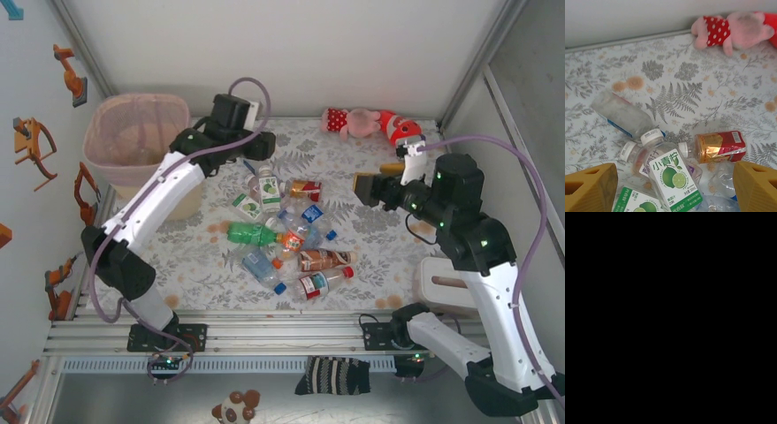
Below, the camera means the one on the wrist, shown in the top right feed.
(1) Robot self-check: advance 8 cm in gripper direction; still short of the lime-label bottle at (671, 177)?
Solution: yep
